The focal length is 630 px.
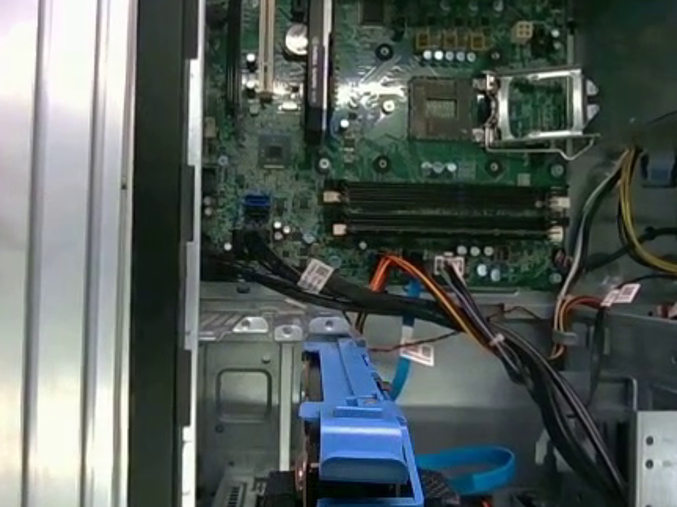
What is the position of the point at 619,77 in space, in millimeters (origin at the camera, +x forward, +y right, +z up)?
(376, 166, 104)

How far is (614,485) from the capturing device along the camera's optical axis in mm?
313

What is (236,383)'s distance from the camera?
0.417 metres

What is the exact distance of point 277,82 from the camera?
15.99 inches

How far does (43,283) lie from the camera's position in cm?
41.3

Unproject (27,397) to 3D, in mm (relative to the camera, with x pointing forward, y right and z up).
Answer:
(410, -211, -98)

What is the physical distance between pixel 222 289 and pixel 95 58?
18.1cm

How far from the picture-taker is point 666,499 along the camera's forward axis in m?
0.276

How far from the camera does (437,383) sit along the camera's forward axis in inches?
17.07

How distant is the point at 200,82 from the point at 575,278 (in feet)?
0.914

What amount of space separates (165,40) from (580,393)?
299 millimetres

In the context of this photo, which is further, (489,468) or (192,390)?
(489,468)

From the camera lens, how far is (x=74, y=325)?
414 millimetres

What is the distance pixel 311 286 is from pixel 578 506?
9.06 inches

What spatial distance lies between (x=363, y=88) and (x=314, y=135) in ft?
0.249

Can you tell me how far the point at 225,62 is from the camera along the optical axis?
406mm

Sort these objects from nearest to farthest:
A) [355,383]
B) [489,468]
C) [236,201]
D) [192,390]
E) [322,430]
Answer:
[322,430]
[355,383]
[192,390]
[489,468]
[236,201]

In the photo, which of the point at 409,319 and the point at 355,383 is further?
the point at 409,319

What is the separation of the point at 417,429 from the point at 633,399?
14.7 cm

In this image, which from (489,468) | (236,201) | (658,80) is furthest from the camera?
(236,201)

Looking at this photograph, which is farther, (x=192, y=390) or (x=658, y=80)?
(x=658, y=80)

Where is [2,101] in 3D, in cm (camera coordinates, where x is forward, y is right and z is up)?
(41.4, -23.0, 10.4)

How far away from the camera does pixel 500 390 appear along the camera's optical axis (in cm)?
43.7
